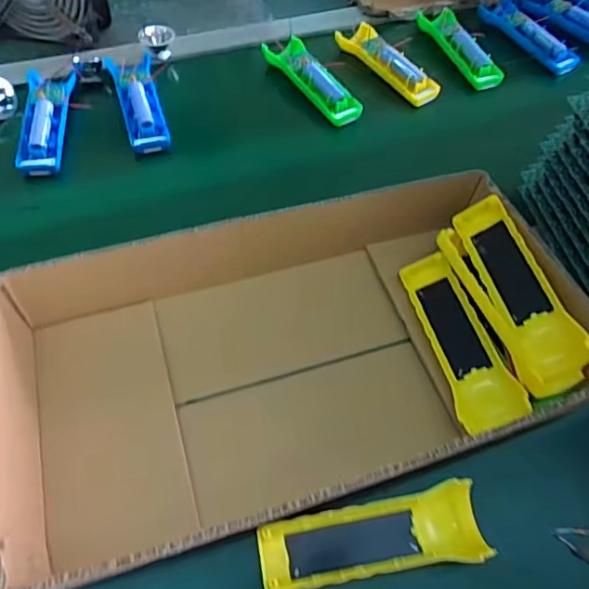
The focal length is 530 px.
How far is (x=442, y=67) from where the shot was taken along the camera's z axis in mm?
722

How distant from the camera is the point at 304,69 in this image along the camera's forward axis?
0.645 m

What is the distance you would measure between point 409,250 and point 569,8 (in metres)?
0.486

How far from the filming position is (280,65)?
0.659m

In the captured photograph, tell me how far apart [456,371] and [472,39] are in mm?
458

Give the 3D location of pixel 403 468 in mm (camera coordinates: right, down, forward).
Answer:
(67, 106, 325)

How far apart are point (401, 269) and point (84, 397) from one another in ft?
0.942

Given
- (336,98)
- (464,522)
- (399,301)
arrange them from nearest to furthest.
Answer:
1. (464,522)
2. (399,301)
3. (336,98)

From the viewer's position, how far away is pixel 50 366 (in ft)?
1.409

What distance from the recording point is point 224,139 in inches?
27.82

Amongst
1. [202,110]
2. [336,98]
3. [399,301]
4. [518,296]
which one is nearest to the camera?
[518,296]

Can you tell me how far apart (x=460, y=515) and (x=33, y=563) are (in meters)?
0.285

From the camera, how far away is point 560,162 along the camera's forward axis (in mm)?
484

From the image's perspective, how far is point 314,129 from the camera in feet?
2.110

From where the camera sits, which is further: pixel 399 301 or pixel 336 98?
pixel 336 98

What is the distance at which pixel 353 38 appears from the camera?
69.5cm

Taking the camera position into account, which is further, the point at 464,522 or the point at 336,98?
the point at 336,98

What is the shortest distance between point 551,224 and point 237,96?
0.415m

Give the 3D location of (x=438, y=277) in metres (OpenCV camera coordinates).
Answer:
(0.127, -0.015, 0.468)

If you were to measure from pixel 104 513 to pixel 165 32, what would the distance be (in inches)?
21.92

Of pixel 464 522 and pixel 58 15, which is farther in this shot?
pixel 58 15

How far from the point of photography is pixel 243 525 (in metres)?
0.304

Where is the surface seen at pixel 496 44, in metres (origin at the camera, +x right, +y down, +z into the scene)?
(0.276, -0.342, 0.729)
